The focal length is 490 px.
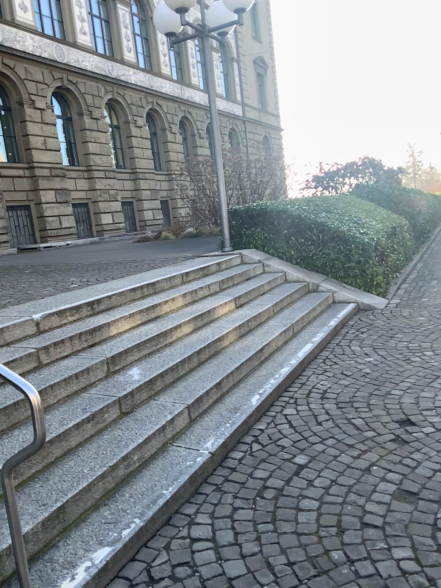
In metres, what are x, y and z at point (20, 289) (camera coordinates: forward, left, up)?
(4.77, 1.95, -0.02)

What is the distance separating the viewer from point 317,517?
2395 mm

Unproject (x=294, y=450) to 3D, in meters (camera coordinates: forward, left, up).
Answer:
(3.07, -0.47, -1.03)

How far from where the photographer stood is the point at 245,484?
2729 millimetres

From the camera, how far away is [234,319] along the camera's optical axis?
4.83 meters

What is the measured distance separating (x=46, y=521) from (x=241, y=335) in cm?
289

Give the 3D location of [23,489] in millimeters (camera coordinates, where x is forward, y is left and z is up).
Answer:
(2404, 971, -997)

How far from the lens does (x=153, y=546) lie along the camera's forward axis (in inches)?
89.5

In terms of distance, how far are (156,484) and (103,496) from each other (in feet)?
0.93

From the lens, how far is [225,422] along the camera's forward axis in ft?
10.9

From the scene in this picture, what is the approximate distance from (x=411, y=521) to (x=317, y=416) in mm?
1243

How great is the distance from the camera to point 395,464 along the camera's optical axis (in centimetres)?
281

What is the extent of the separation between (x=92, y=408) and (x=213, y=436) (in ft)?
2.60

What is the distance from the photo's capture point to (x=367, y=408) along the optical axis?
3551 mm

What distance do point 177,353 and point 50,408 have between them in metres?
1.29

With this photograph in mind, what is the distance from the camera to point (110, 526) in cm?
231

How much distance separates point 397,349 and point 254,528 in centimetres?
292

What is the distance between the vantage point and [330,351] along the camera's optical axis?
4852 mm
